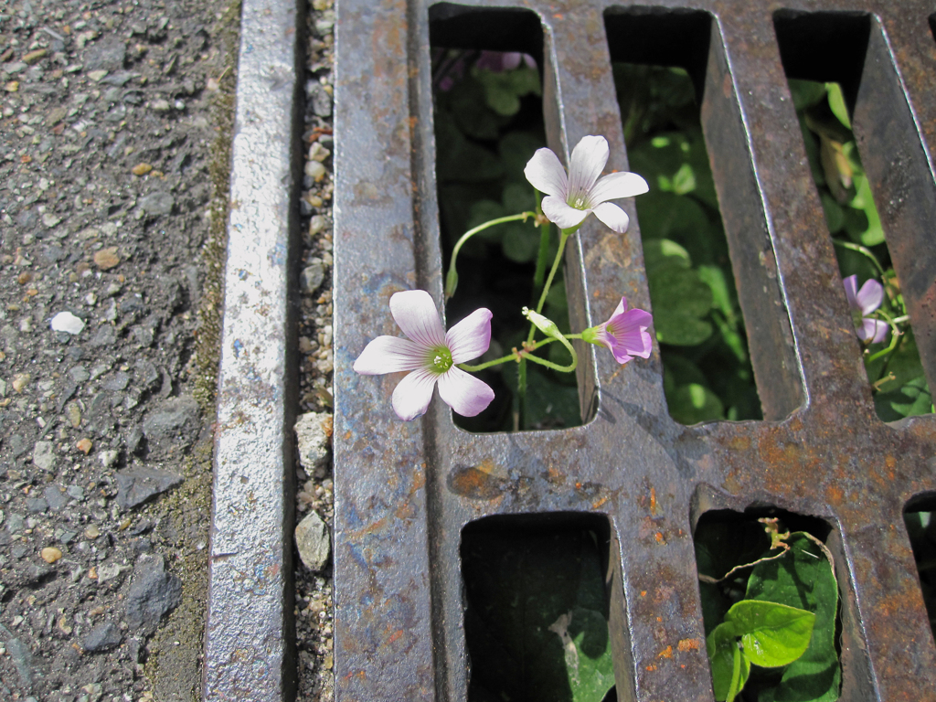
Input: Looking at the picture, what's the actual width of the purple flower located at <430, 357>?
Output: approximately 2 centimetres
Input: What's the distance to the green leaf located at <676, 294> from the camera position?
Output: approximately 20 centimetres
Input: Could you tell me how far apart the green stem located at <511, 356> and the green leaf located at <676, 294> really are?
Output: approximately 6 centimetres
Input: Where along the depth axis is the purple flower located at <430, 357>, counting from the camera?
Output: approximately 15 centimetres
